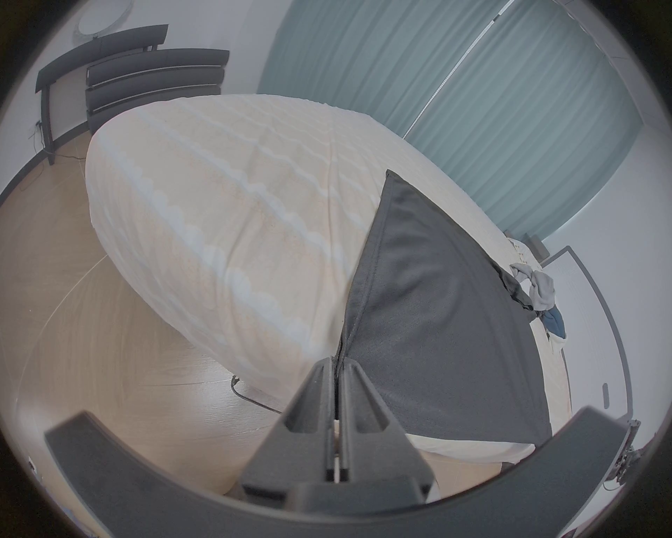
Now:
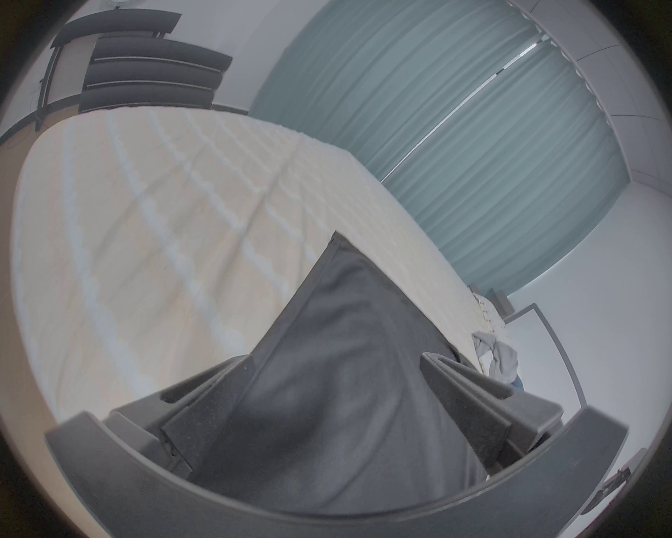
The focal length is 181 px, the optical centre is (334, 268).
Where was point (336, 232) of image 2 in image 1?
[388, 170]
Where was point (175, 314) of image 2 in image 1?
[319, 203]
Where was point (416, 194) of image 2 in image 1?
[439, 145]
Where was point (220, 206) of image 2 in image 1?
[311, 152]
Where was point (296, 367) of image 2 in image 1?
[397, 237]
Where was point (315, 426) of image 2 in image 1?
[419, 273]
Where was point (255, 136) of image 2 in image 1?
[298, 109]
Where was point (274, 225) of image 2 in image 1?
[349, 164]
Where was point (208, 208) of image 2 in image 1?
[305, 153]
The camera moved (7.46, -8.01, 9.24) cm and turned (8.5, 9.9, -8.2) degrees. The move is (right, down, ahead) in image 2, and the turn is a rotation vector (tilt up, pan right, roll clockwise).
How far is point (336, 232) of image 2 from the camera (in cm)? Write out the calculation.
Match in image 1: (388, 170)
Lens distortion: too large to triangulate
Depth by eye ≈ 31.3 cm
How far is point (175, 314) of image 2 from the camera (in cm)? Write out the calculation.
Match in image 1: (319, 203)
Lens distortion: too large to triangulate
Depth by eye ≈ 10.4 cm
